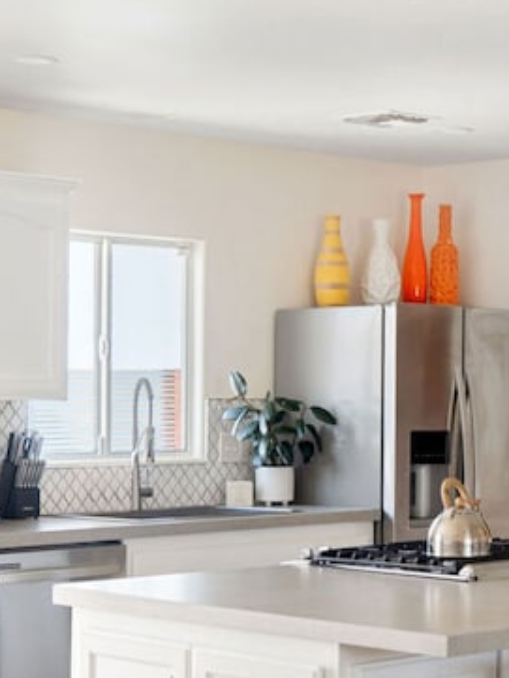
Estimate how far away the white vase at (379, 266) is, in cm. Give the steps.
Opposite edges: (382, 218), (381, 304)
Real size ≈ 36.6 cm
Apparent size = √((382 − 381)² + (304 − 218)²) = 86 px
Focal length ≈ 1710 px
Depth = focal length × real size / apparent size = 1710 × 36.6 / 86 = 727.7 cm
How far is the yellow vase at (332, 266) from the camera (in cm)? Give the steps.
Opposite edges: (332, 214), (331, 306)
Real size ≈ 39.0 cm
Apparent size = √((332 − 331)² + (306 − 214)²) = 92 px
Depth = focal length × real size / apparent size = 1710 × 39.0 / 92 = 724.9 cm
